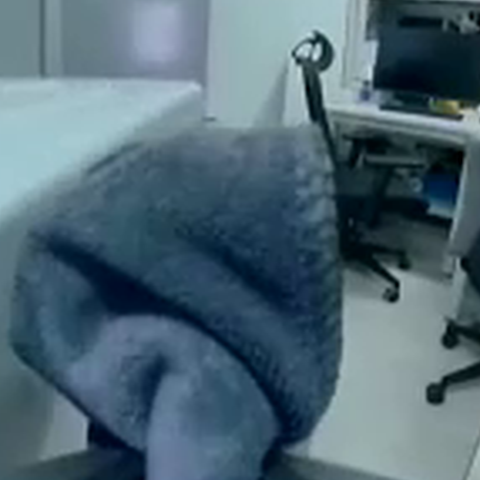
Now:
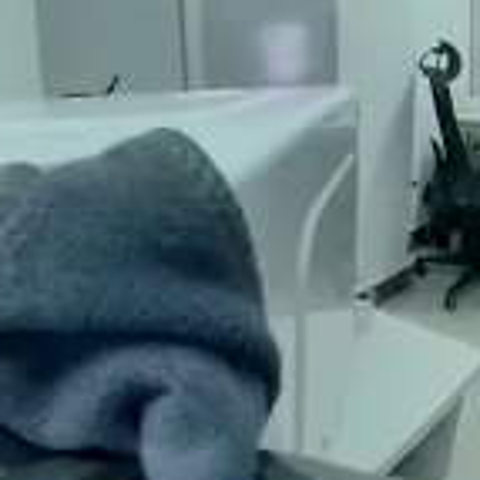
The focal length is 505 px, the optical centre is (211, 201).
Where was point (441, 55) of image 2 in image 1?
[314, 46]
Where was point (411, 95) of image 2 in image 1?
[282, 83]
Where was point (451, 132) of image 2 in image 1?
[320, 121]
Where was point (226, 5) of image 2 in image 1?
out of view
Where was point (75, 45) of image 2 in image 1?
out of view
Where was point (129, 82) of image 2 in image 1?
out of view
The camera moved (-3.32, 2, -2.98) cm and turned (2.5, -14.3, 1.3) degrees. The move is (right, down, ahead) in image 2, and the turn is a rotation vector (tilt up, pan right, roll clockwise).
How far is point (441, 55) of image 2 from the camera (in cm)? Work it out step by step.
Same point in image 1: (314, 46)
Lens distortion: too large to triangulate
Depth by eye ≈ 198.4 cm
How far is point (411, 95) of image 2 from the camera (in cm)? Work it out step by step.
Same point in image 1: (282, 83)
Lens distortion: too large to triangulate
Depth by eye ≈ 204.8 cm
